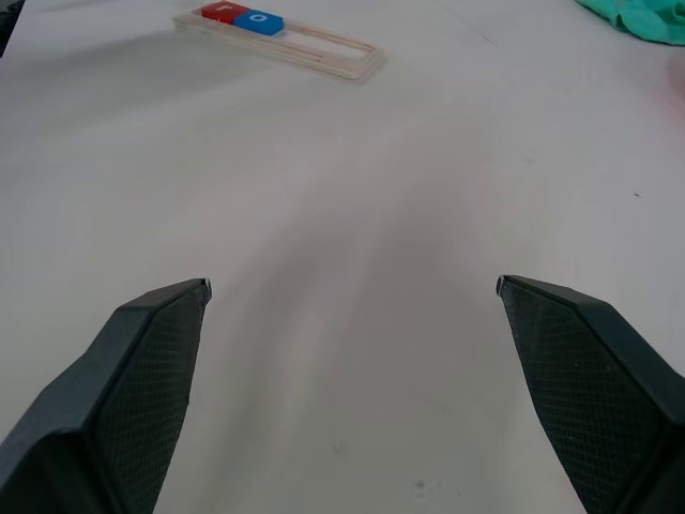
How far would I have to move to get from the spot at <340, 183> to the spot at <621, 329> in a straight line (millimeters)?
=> 158 millimeters
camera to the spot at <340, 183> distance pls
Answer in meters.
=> 0.212 meters
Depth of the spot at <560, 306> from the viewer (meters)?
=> 0.077 meters
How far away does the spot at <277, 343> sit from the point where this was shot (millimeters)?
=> 150 millimeters
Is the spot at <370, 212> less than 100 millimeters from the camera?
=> no
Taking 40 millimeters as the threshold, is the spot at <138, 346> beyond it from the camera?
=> yes
